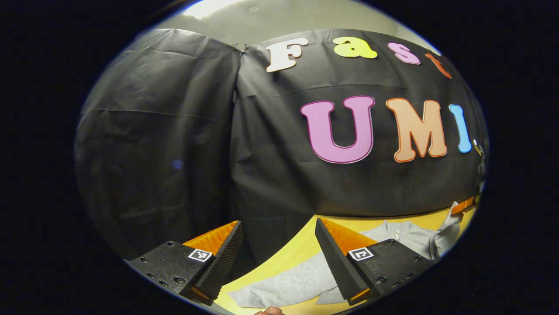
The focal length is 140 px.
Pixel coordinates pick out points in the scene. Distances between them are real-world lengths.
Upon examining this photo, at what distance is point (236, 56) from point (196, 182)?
86.5 centimetres

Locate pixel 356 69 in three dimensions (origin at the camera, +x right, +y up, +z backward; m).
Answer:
(0.354, 0.468, -0.447)

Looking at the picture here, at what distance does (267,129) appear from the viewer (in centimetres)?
66.9

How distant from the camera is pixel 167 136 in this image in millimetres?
373

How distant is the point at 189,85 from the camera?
419 mm

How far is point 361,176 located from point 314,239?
357 millimetres

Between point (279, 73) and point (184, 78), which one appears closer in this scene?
point (184, 78)

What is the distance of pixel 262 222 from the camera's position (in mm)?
686

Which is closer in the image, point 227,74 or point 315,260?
point 315,260

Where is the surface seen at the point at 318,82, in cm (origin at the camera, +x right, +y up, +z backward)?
(17.8, 40.2, -53.7)

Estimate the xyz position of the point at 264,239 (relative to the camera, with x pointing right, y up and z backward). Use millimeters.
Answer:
(-88, -531, -690)

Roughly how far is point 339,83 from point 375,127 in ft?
0.890

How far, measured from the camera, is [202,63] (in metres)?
0.444

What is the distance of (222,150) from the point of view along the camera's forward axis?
24.64 inches

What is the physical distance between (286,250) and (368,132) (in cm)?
60.0

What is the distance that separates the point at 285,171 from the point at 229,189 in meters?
0.306

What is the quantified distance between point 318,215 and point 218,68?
1021 millimetres

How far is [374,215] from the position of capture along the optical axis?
508 millimetres

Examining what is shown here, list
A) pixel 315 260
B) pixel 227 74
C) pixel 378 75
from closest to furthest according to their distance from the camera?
1. pixel 315 260
2. pixel 378 75
3. pixel 227 74

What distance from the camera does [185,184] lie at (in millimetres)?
423

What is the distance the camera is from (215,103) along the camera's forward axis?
21.83 inches

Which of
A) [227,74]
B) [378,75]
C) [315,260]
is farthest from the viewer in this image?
[227,74]
